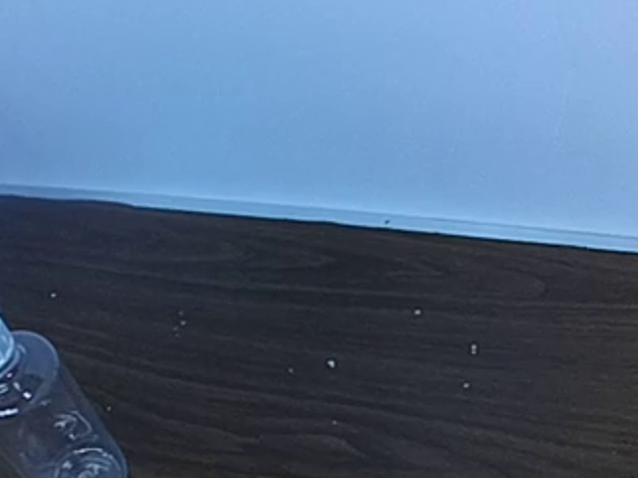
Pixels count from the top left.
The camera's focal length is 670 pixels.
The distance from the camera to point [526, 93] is 53.3 cm.
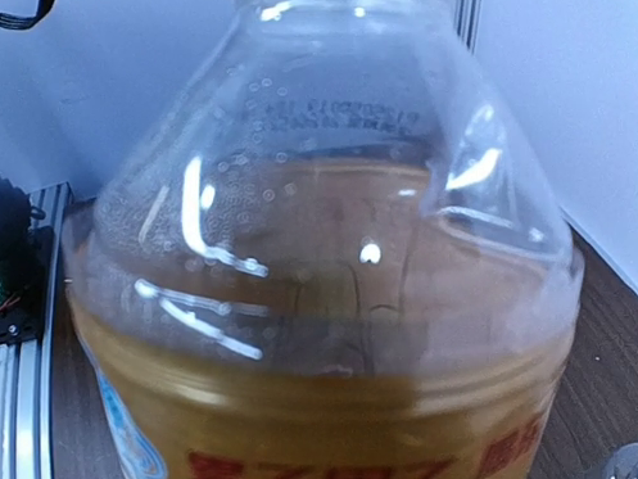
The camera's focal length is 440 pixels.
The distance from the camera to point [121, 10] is 49.7 cm.
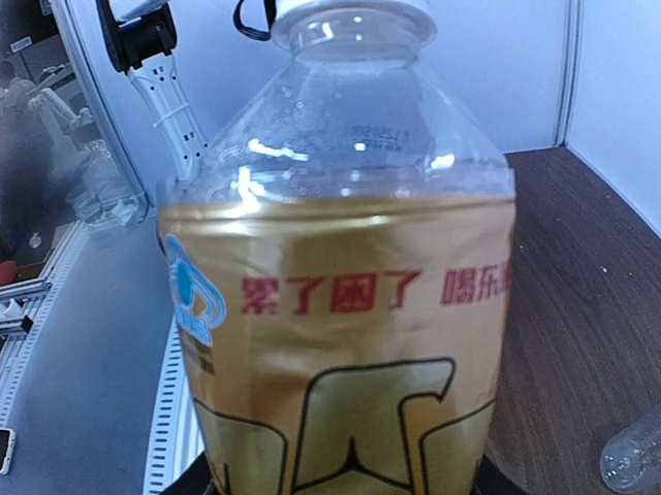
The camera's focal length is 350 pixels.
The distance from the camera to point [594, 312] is 37.5 cm.
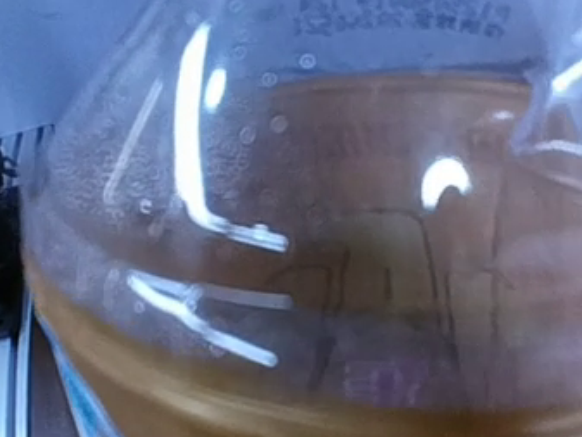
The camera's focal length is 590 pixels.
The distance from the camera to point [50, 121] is 70.0 cm.
